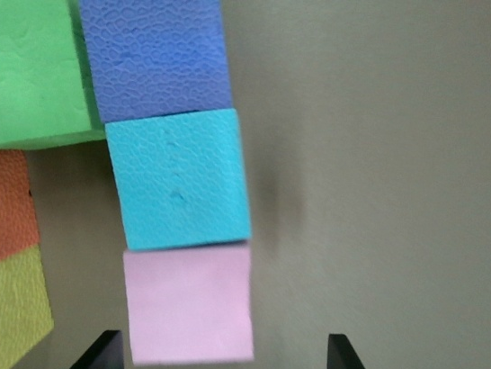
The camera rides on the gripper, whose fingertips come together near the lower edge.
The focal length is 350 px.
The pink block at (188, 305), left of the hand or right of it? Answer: left
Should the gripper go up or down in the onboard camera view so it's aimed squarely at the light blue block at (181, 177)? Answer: up
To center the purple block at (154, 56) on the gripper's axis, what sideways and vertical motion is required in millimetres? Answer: 30 millimetres left / 133 millimetres up
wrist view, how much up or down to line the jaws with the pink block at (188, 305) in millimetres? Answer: 23 millimetres up
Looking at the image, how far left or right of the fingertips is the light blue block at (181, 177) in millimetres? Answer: 20 millimetres left
